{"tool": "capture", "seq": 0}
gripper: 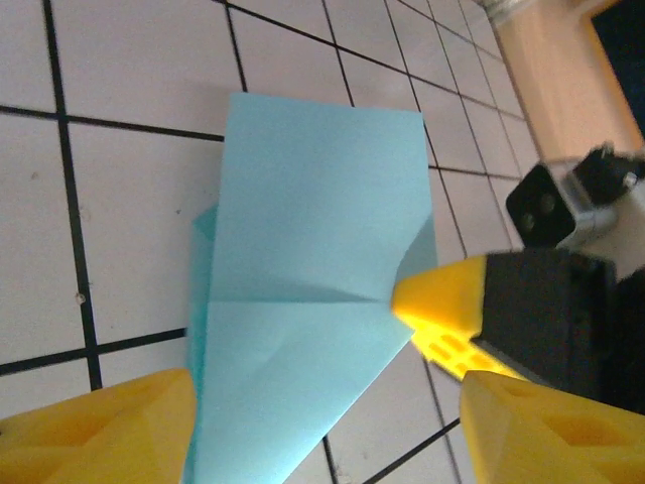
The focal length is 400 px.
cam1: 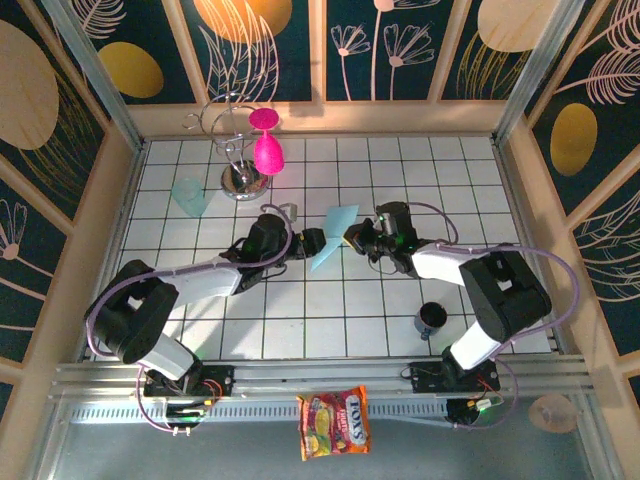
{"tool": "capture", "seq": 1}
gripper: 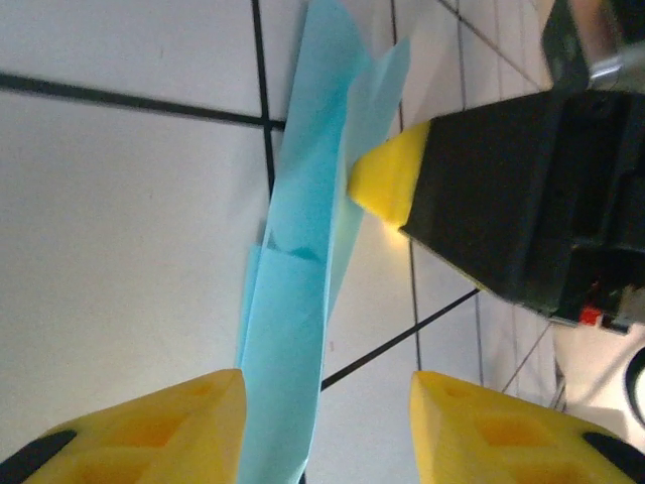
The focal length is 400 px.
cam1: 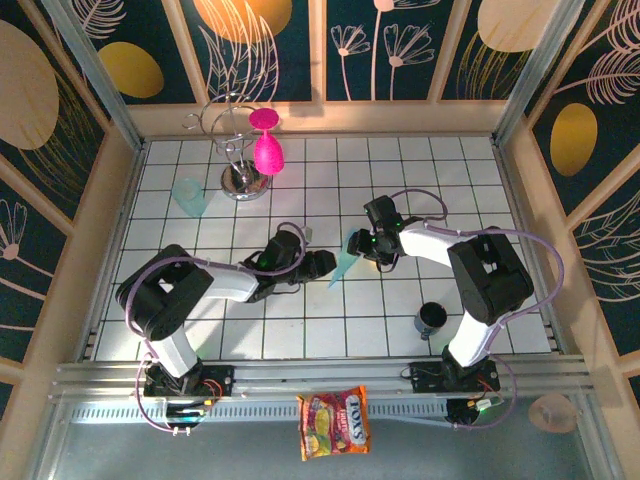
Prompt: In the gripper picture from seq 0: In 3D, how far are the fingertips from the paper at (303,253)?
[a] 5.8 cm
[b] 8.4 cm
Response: [b]

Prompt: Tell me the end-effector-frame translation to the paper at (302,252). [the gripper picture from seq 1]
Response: 0.8 cm left; 0.4 cm up; 6.1 cm forward

